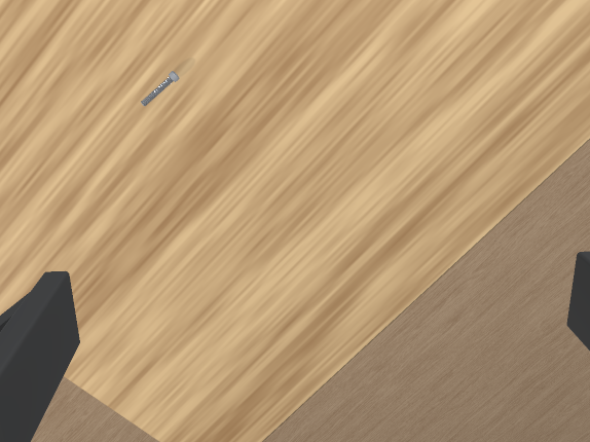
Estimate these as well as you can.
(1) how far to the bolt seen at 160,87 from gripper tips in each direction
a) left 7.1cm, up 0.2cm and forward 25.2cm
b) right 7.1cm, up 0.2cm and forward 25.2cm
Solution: a
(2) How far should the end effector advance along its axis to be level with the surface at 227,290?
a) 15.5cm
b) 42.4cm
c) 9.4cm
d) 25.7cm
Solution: d
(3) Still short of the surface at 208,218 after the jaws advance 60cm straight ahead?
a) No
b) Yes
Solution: a
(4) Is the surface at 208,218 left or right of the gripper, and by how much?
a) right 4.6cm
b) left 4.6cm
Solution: b
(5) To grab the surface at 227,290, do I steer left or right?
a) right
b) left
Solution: b
